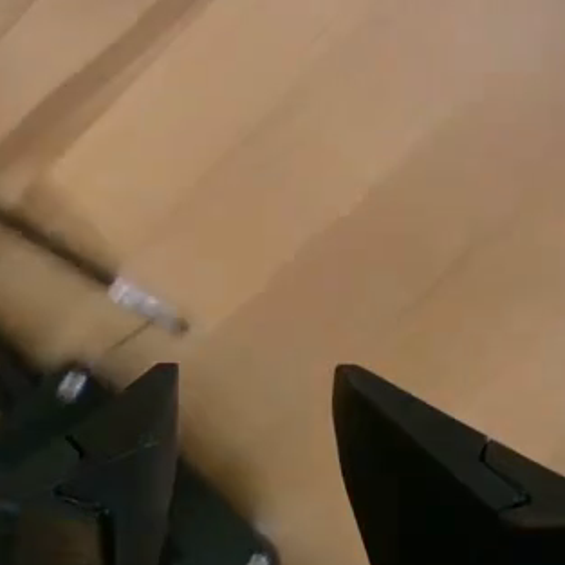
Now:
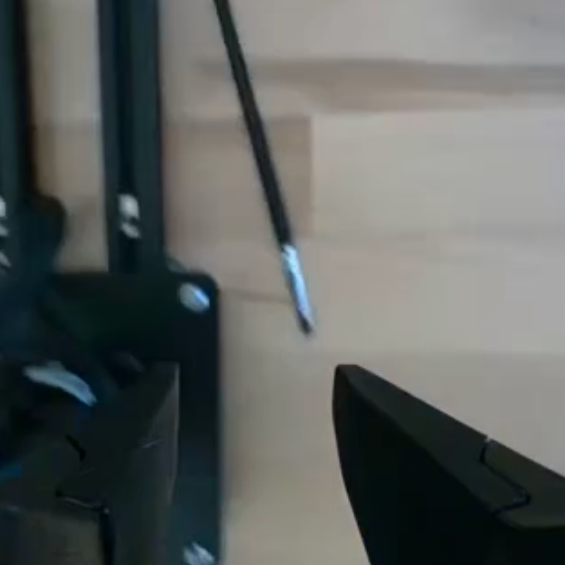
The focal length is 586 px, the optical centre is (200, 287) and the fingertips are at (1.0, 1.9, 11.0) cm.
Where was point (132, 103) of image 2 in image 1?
out of view
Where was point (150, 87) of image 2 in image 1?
out of view
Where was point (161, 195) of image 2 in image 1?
out of view
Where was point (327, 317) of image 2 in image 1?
[189, 307]
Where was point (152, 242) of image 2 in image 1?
[7, 367]
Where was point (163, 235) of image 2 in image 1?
[15, 355]
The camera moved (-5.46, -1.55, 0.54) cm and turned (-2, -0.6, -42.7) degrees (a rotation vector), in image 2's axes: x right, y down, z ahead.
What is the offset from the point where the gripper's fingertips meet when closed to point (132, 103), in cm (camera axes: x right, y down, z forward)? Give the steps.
Match in image 1: out of view, so can't triangulate
Estimated depth ≈ 22.2 cm
Right of the camera = (x − centre x) × depth ÷ focal length = (132 − 200) × 22.2 ÷ 586 = -2.6 cm
Down from the camera = (y − centre y) × depth ÷ focal length = (103 − 287) × 22.2 ÷ 586 = -7.0 cm
From the fingertips = (right, down, depth) − fingertips = (-2.6, -7.0, 22.2) − (1.0, 1.9, 11.0) = (-3.6, -8.9, 11.2) cm
Would closing now pinch that exact spot? no
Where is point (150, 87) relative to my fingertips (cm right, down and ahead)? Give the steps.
Match in image 1: out of view, so can't triangulate
Estimated depth ≈ 22.0 cm
Right of the camera = (x − centre x) × depth ÷ focal length = (150 − 200) × 22.0 ÷ 586 = -1.9 cm
Down from the camera = (y − centre y) × depth ÷ focal length = (87 − 287) × 22.0 ÷ 586 = -7.5 cm
From the fingertips = (right, down, depth) − fingertips = (-1.9, -7.5, 22.0) − (1.0, 1.9, 11.0) = (-2.9, -9.4, 11.0) cm
Would closing now pinch that exact spot? no
